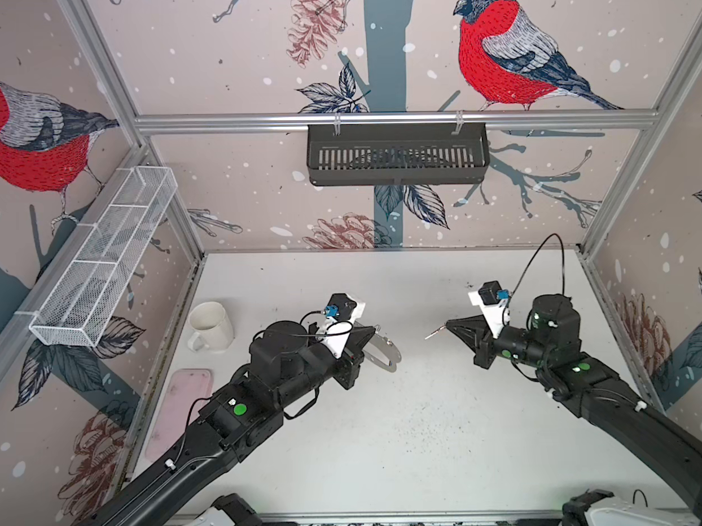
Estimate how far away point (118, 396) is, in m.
0.92
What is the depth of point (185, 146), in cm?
103.6
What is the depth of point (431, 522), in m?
0.78
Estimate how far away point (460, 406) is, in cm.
92.4
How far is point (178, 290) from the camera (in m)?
1.22
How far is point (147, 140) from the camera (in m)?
0.99
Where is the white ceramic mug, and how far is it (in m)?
(211, 327), 0.940 m
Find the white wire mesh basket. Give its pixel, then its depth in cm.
(110, 246), 82.9 cm
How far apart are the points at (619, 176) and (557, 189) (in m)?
0.15
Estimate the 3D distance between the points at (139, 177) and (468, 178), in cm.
76.1
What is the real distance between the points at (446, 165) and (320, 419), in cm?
71.2
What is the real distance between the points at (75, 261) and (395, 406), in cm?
69.2
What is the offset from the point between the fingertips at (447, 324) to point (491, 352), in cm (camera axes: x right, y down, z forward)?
6.3, 4.1, -7.2
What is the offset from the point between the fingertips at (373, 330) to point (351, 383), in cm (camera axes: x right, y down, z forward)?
-3.3, 7.3, -7.0
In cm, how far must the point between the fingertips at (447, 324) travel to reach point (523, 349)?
14.9
